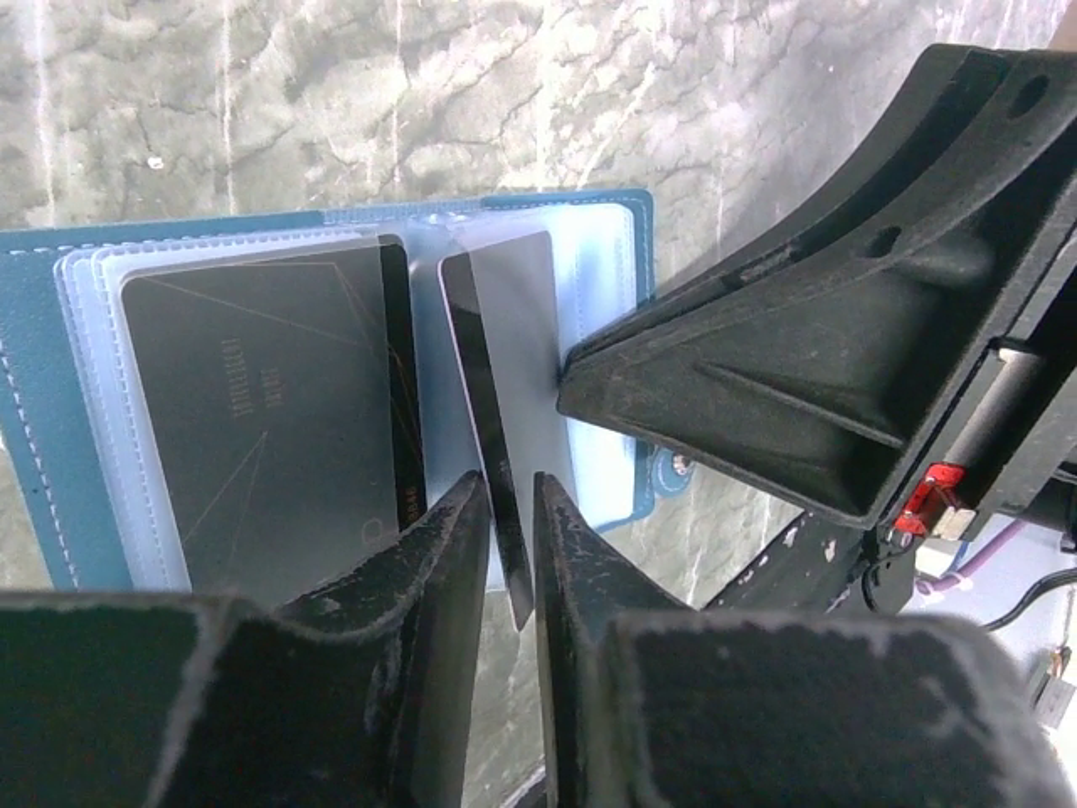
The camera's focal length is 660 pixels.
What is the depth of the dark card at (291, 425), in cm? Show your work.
Physical size ≈ 5.1 cm
Edges: (157, 447), (416, 406)
Apparent size = sqrt((416 - 157)^2 + (447 - 406)^2) = 262 px
Depth = focal length * physical size / apparent size = 660 * 5.1 / 262 = 12.8 cm
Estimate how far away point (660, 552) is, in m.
0.238
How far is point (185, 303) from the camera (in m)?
0.115
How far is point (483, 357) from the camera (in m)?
0.151
